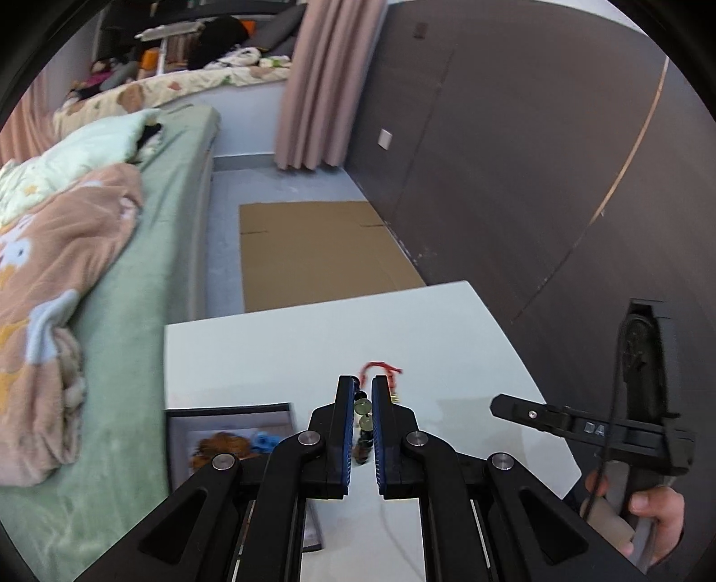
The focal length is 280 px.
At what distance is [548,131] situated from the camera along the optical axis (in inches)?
19.97

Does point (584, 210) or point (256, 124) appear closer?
point (584, 210)

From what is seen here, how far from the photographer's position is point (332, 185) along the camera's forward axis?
4.966 feet

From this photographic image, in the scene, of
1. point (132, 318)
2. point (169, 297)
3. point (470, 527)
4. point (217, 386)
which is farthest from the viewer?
point (169, 297)

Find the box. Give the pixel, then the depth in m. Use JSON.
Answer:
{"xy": [233, 441], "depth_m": 0.178}

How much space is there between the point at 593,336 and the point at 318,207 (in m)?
1.237

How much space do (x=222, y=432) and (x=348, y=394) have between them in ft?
0.485

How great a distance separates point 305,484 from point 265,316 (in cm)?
26.3

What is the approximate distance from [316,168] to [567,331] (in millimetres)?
1591

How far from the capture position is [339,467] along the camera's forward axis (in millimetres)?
66

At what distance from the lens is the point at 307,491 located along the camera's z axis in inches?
2.39

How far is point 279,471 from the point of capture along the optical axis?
60 millimetres

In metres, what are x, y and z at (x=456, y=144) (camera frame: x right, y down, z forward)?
(0.335, -0.513, 0.825)

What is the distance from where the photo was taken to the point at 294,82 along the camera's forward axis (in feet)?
3.544

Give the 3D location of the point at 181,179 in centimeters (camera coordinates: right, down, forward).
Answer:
(-40.3, -26.4, 50.9)

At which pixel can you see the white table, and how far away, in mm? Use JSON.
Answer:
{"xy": [278, 359], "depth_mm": 275}

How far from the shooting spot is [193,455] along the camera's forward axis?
16.4cm

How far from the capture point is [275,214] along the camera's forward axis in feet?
3.979

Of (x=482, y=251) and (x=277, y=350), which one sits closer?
(x=277, y=350)

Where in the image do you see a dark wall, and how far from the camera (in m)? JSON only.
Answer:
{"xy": [516, 156], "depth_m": 0.626}
